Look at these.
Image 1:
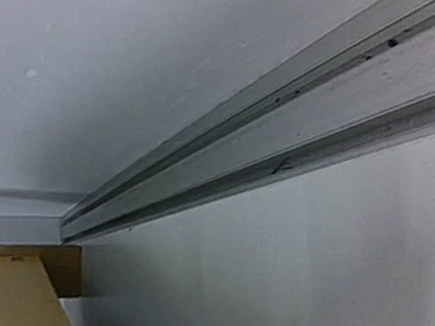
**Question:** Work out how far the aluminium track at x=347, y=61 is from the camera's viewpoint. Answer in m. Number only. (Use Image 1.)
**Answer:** 0.151

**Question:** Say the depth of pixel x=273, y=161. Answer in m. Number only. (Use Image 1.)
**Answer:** 0.186

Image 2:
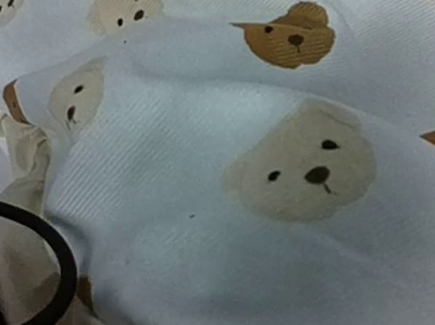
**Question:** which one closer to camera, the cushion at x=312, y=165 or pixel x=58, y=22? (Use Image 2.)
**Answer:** cushion at x=312, y=165

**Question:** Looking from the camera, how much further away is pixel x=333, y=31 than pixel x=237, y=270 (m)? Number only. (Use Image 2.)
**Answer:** 0.065

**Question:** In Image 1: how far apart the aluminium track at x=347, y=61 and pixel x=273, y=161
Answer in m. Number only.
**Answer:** 0.052

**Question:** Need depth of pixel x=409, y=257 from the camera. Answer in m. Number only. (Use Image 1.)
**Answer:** 0.121

